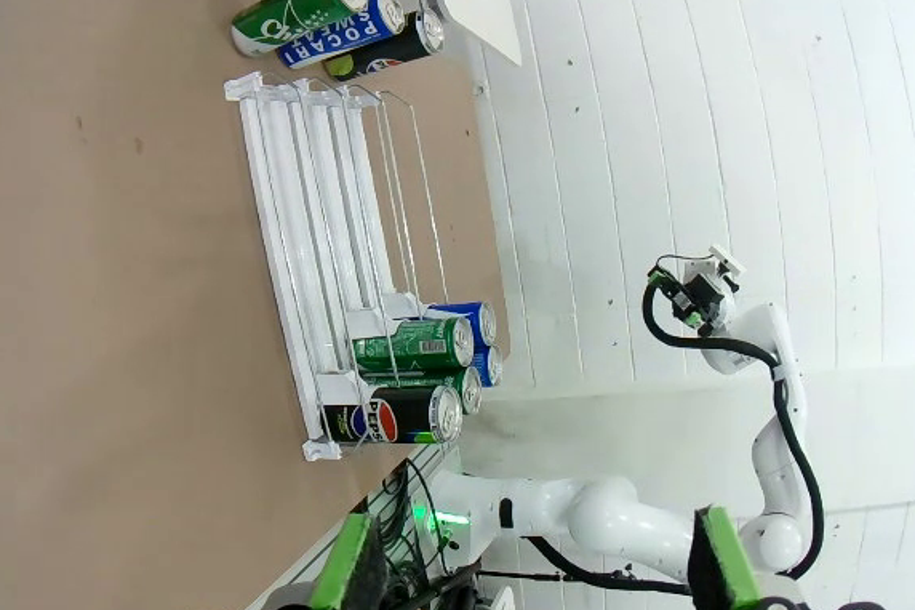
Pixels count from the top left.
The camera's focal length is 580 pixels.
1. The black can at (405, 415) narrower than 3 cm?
nope
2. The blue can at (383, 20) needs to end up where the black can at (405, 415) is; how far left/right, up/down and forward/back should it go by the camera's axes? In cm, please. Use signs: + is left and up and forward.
(-3, -40, +0)
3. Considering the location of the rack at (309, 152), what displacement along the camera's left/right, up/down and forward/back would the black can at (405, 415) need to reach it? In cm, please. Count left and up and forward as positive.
(+11, +27, +5)
